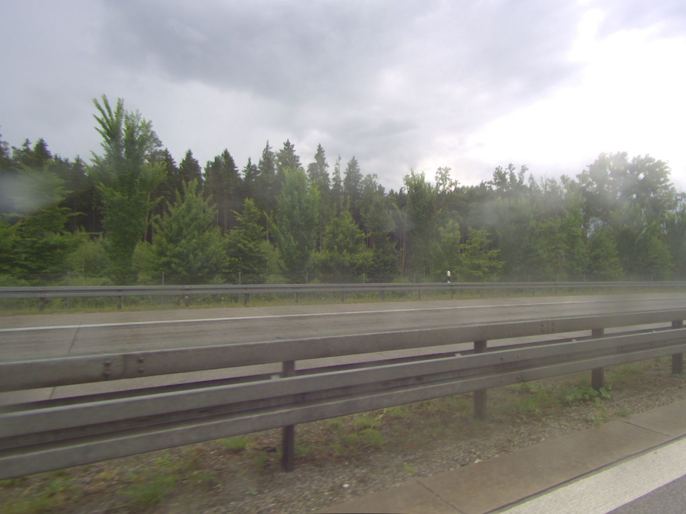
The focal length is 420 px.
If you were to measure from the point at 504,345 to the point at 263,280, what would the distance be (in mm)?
15315

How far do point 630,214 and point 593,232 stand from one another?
5.27 meters

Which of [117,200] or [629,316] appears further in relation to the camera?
[117,200]

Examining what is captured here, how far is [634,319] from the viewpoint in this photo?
204 inches

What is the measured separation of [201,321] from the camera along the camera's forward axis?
10642 mm

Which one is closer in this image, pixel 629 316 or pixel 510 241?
pixel 629 316

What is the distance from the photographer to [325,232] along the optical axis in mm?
21431

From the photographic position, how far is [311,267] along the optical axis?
20.5 m

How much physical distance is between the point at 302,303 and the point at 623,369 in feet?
36.3

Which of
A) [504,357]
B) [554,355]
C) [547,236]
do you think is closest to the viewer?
[504,357]

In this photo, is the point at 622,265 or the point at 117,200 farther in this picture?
the point at 622,265

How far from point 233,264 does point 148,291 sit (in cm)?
506

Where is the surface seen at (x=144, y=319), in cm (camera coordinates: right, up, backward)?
(-520, -158, -1131)

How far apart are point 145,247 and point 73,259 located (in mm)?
2500

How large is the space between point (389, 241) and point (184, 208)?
1077 centimetres

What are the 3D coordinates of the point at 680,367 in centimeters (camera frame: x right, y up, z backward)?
(503, -158, -608)

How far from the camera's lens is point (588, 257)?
3069cm

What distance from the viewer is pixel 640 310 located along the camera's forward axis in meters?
5.38

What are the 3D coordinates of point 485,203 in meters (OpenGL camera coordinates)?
(21.80, 7.82, -63.76)

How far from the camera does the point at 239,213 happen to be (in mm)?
19148

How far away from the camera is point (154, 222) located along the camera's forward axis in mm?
17526

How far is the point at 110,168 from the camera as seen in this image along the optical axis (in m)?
16.1

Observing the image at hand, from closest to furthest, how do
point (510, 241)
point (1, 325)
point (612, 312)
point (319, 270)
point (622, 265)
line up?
point (612, 312) → point (1, 325) → point (319, 270) → point (510, 241) → point (622, 265)
